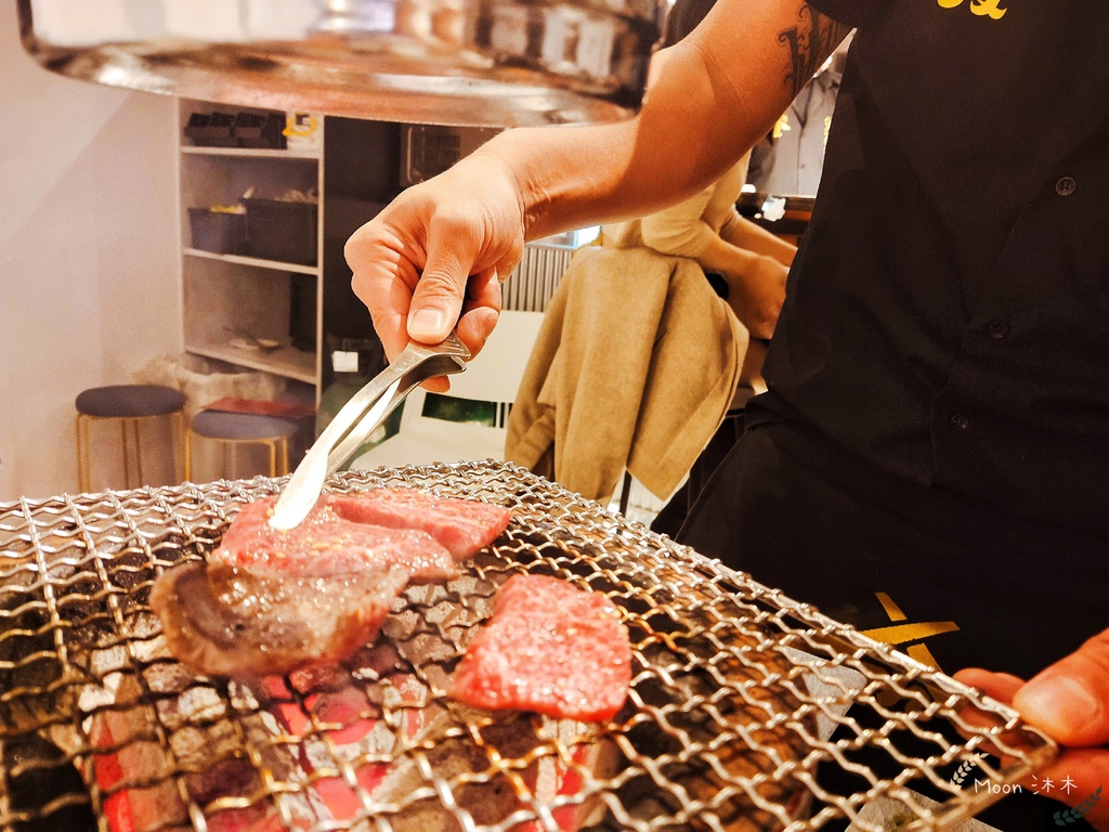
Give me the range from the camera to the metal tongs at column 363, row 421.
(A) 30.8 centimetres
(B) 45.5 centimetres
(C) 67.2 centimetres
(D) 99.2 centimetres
B
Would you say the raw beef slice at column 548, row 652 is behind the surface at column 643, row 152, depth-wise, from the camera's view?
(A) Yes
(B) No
B
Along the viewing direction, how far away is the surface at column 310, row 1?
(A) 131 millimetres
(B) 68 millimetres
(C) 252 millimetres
C
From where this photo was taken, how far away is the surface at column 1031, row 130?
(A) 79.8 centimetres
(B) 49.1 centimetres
B
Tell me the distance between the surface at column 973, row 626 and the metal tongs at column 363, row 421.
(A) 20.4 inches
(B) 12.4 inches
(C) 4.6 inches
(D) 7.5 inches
B
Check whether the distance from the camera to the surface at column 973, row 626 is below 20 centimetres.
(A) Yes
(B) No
B
